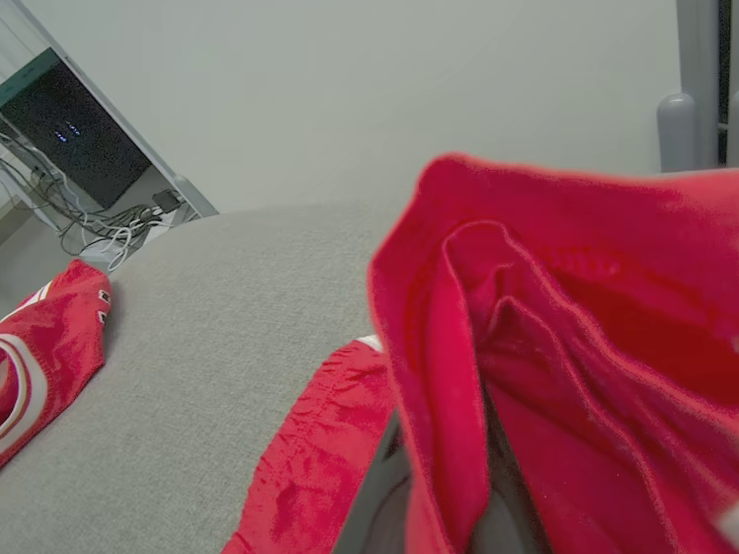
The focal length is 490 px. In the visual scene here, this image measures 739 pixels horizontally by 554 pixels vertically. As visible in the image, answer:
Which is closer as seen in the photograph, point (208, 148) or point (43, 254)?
point (208, 148)

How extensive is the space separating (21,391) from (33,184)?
1.691 meters

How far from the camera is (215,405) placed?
11.70 inches

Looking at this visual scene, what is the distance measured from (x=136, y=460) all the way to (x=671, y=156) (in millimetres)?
584

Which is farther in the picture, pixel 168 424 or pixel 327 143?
pixel 327 143

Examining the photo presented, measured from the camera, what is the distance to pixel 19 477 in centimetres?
35.0

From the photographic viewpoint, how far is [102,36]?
86.4cm

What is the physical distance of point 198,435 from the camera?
28.5cm

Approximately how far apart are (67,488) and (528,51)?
0.566m

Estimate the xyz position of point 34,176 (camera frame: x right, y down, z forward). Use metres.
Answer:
(-1.100, -0.331, 1.762)

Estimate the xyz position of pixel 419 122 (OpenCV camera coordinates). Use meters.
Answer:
(0.071, -0.213, 0.687)

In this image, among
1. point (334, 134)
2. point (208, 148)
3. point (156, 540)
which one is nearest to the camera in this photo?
point (156, 540)

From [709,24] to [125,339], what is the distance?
59.0 cm

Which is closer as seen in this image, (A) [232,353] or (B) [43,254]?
(A) [232,353]

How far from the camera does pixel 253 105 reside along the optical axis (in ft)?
2.706

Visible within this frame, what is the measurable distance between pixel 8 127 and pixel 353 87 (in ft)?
4.820

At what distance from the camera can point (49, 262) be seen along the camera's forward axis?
1849mm

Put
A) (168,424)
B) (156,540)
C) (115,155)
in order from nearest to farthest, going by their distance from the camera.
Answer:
(156,540) < (168,424) < (115,155)

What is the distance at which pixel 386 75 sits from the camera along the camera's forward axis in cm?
65.3

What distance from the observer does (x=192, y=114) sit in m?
0.920

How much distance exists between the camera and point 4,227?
2.316 metres

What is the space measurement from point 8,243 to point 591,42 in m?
2.511

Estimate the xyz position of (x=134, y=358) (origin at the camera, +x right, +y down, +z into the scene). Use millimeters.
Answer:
(-172, 62, 385)
